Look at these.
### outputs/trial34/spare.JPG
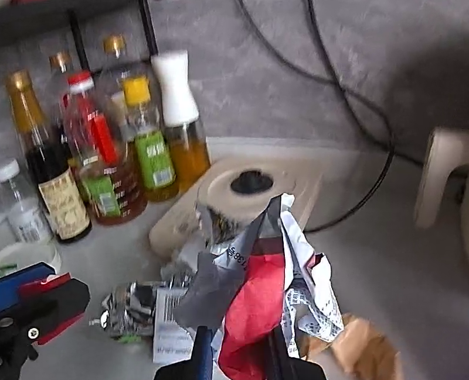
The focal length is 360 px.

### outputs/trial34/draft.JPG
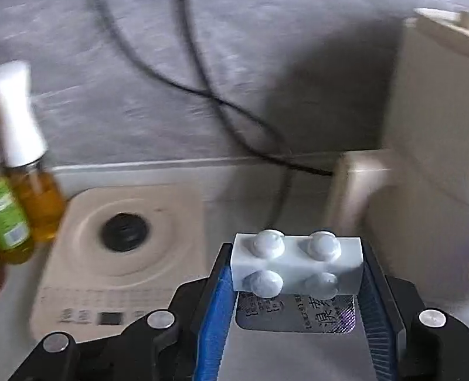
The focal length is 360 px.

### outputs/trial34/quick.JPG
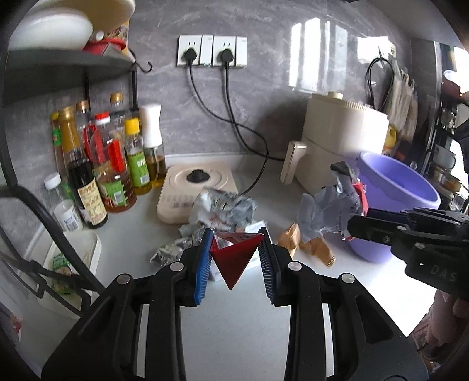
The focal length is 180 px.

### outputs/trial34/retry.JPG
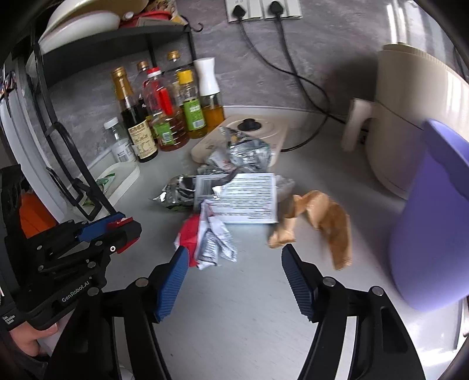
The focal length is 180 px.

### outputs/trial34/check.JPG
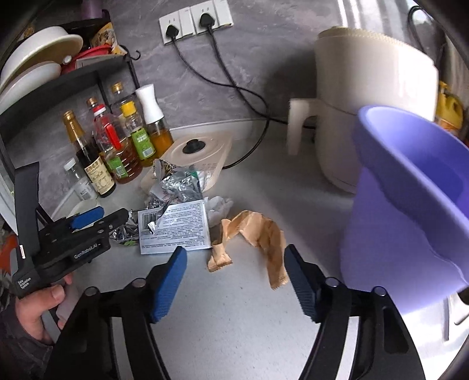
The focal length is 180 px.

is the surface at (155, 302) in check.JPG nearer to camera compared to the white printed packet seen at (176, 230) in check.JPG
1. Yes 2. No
1
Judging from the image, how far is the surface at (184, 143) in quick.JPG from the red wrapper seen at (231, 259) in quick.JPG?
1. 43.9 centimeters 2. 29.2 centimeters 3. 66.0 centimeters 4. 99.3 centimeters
1
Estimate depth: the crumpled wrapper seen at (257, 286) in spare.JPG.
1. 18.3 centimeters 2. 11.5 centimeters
2
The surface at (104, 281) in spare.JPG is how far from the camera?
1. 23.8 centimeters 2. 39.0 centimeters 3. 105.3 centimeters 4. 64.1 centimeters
2
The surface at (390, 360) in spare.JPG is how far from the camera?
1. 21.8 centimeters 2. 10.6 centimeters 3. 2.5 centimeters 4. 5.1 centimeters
1
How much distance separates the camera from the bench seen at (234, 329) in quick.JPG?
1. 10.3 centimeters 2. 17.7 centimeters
2
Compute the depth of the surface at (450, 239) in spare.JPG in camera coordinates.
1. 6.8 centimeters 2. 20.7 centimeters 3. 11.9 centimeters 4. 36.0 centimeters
4
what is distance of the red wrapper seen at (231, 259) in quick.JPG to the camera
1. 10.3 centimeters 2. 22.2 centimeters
1
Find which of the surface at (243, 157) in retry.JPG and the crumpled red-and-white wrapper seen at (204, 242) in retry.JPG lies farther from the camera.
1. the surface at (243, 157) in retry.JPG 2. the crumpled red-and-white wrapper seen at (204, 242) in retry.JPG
1
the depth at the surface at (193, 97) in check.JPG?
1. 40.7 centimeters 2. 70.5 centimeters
1
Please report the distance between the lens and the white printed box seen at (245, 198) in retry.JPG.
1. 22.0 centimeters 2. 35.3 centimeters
1
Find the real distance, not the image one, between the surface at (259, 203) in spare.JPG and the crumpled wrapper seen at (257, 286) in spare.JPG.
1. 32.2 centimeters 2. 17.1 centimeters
1
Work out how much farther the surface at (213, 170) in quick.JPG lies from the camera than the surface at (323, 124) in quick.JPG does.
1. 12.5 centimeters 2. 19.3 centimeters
1
